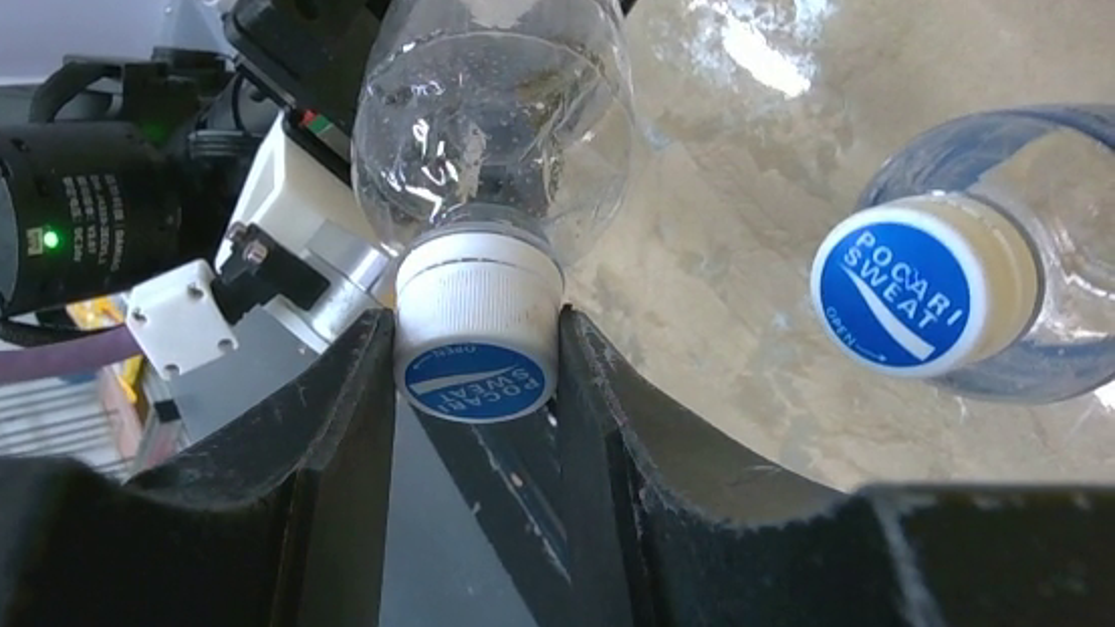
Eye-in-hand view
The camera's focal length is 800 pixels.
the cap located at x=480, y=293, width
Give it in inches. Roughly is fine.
approximately 1 inch
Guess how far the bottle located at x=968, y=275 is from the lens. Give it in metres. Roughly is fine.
approximately 0.12 metres
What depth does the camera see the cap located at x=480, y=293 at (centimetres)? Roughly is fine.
approximately 13 centimetres
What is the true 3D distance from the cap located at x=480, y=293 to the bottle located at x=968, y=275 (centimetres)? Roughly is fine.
approximately 8 centimetres
